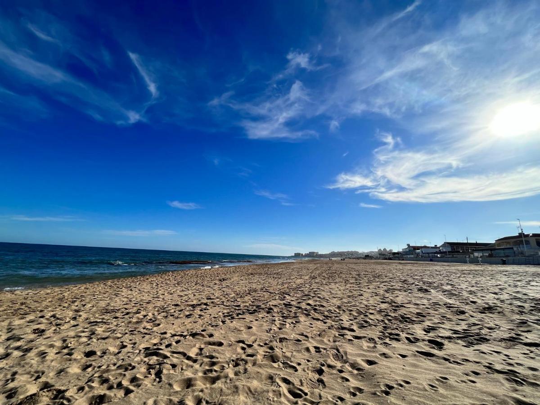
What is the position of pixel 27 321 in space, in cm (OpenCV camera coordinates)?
(-722, 353, 674)

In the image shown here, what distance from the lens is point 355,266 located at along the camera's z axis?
31.6m

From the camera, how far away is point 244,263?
5272 cm

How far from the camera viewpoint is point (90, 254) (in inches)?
2591

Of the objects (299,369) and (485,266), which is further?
(485,266)

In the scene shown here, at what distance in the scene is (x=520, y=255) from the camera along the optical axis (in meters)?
35.9

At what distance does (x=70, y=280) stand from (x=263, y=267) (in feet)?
73.1

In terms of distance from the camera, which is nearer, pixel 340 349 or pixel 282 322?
pixel 340 349

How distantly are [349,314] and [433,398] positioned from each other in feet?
12.7

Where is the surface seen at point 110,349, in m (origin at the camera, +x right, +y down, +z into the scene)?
(-3.32, 3.05, 4.70)

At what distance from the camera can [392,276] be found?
16.7 metres

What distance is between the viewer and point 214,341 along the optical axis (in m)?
4.98

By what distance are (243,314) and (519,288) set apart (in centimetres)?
1298

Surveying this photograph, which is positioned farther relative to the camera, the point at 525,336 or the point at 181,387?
the point at 525,336

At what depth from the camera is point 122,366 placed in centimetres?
402

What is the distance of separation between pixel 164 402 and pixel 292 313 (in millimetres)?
4531

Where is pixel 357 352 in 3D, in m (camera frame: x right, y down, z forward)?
(1.67, 2.88, 4.35)

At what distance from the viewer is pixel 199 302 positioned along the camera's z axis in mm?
8867

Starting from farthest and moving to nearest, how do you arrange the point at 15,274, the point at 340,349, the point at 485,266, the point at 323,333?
1. the point at 485,266
2. the point at 15,274
3. the point at 323,333
4. the point at 340,349

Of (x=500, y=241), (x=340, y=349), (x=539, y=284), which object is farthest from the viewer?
(x=500, y=241)

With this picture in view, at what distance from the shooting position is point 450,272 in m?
19.9

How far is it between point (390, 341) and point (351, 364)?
1.46 metres

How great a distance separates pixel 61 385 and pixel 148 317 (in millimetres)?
3458
